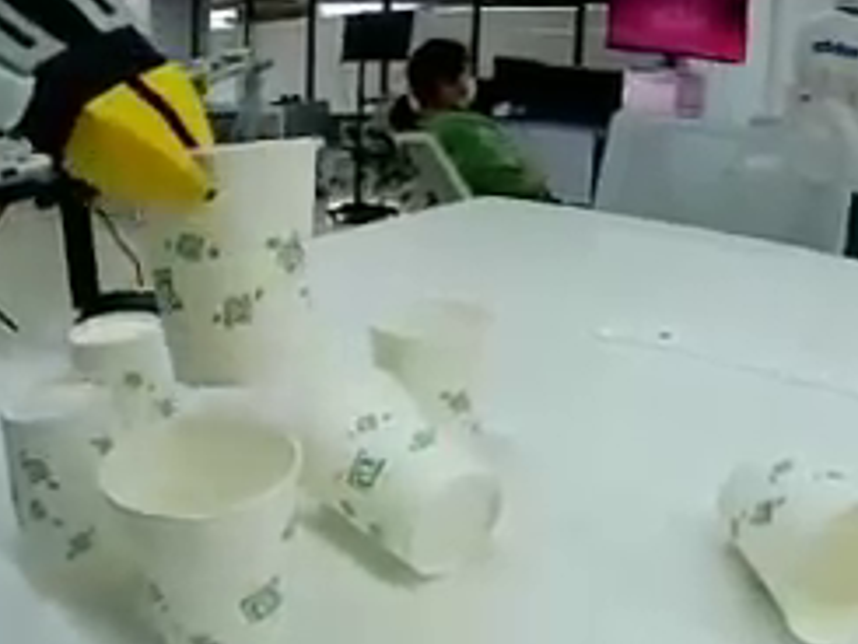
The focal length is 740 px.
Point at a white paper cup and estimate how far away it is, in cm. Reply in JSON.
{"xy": [429, 351], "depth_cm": 37.5}
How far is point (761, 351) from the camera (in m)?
0.639
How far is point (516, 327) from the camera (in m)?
0.661
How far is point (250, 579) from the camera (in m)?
0.232
